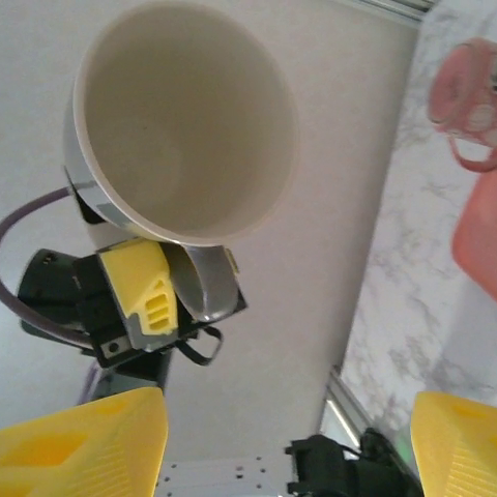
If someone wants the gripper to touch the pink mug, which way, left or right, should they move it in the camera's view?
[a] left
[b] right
b
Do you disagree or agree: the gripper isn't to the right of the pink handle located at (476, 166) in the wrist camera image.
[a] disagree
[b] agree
b
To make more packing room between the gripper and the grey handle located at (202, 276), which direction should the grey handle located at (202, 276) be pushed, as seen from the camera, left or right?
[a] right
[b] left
b
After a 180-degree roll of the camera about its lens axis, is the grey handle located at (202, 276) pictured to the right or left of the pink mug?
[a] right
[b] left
a
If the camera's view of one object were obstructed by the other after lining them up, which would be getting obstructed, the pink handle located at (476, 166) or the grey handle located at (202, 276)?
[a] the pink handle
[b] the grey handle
a
